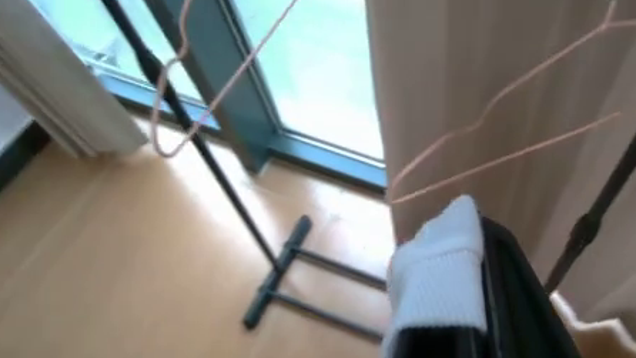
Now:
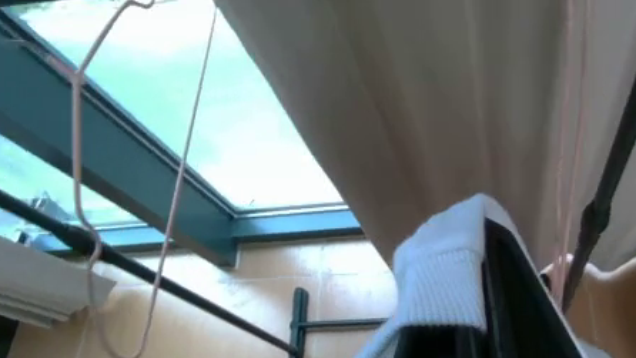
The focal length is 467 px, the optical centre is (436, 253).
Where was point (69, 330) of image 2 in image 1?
[91, 166]
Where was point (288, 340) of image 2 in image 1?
[277, 255]
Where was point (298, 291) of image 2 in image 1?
[304, 218]
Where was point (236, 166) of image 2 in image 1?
[300, 84]
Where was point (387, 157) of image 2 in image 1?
[434, 123]
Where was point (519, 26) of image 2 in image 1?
[590, 48]
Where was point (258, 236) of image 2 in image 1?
[291, 156]
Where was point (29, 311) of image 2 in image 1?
[65, 133]
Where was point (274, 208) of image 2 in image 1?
[315, 139]
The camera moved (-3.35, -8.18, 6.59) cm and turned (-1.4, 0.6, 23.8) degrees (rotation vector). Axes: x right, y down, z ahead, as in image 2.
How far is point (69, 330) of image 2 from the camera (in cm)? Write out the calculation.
Match in image 1: (91, 166)
Lens distortion: too large to triangulate
Depth: about 157.5 cm
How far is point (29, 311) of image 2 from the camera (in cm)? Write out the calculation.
Match in image 1: (65, 133)
Lens distortion: too large to triangulate
Depth: about 143.9 cm
